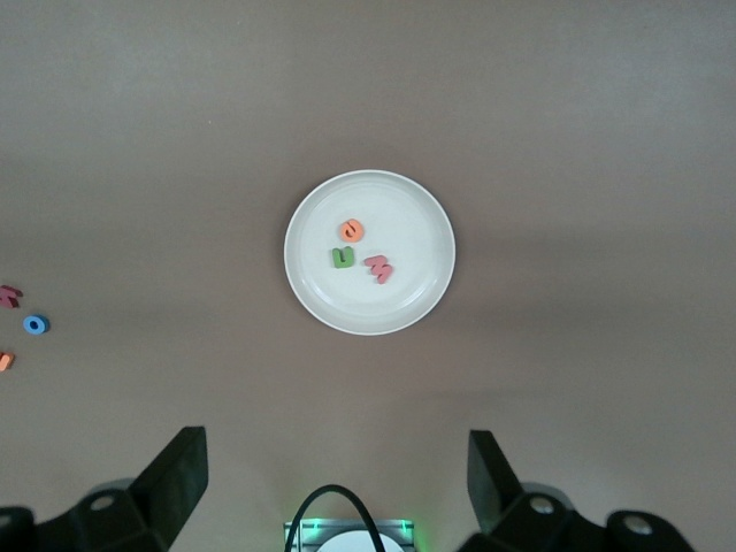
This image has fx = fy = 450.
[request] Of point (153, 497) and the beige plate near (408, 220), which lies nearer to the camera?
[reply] point (153, 497)
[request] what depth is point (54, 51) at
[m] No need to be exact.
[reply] approximately 0.47 meters
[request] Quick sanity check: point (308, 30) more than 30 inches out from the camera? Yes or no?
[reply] no
